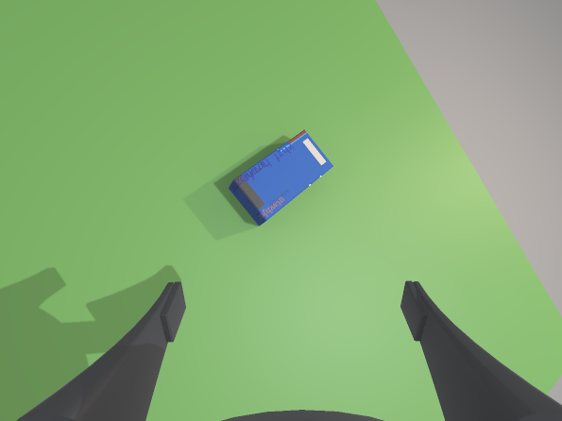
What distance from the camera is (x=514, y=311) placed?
1.040 ft

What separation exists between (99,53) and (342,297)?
0.855 feet

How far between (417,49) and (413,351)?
1.510 meters

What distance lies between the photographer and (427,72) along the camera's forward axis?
1.426 metres

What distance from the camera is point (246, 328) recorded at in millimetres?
235

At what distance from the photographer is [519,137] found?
1.524 metres

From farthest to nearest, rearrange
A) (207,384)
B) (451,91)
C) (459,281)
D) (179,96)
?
(451,91) → (459,281) → (179,96) → (207,384)

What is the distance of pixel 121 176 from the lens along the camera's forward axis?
23.2cm

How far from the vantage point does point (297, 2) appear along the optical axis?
0.319 meters

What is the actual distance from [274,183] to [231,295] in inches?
3.38

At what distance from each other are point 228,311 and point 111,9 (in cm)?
24.5

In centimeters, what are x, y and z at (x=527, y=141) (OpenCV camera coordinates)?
(116.5, -32.8, 153.8)

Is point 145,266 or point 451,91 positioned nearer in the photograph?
point 145,266

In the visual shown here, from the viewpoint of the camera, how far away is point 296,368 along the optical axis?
9.44 inches

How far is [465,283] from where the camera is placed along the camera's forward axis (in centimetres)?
30.6

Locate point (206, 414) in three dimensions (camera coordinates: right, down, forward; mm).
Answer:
(-47, 130, 216)

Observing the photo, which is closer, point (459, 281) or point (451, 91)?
point (459, 281)

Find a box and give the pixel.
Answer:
(280, 177)
